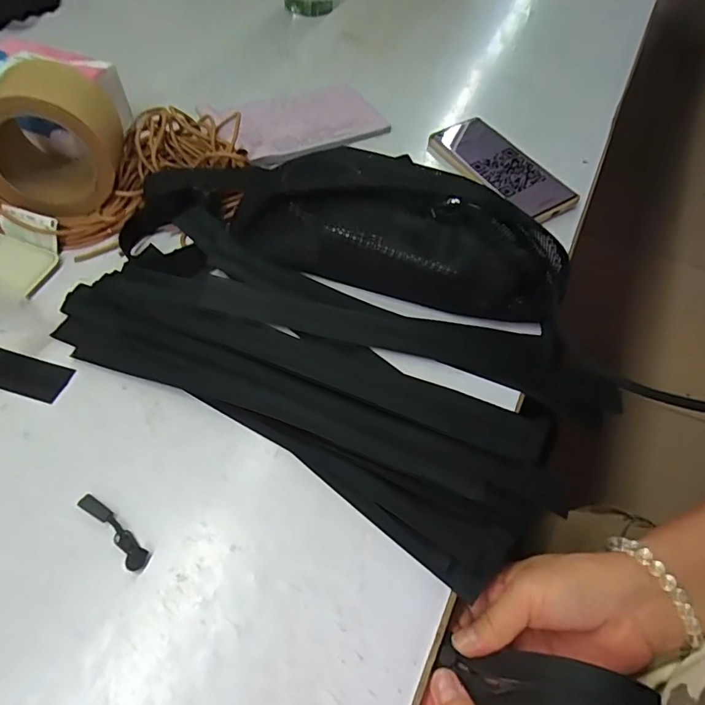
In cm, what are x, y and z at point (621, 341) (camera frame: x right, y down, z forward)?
(106.5, -4.5, 194.4)

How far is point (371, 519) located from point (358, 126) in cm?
43.0

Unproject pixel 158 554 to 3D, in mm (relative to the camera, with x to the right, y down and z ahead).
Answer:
(-121, 126, 306)

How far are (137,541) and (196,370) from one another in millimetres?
122

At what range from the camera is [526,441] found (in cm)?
35.9

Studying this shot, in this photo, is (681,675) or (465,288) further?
(465,288)

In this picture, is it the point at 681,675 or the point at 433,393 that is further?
the point at 433,393

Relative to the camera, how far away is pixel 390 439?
34.8cm

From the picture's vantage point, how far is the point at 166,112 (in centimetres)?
48.8

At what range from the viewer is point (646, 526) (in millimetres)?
480

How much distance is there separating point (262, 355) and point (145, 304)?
10.6 cm

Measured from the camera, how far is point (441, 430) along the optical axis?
1.157 feet

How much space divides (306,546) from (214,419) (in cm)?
11.2

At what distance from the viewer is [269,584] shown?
30.4 cm

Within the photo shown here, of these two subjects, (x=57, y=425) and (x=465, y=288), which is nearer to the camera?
(x=57, y=425)

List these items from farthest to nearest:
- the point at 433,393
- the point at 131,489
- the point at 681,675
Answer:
the point at 433,393
the point at 131,489
the point at 681,675

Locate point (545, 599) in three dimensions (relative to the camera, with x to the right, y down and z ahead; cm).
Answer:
(11.2, 14.4, 28.6)

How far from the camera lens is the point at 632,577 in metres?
0.284

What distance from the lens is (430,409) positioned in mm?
360

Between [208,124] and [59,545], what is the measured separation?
386mm

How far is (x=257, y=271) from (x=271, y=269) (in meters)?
0.012

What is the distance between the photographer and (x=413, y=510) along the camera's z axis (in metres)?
0.323

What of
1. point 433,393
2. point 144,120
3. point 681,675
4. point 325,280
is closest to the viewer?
point 681,675
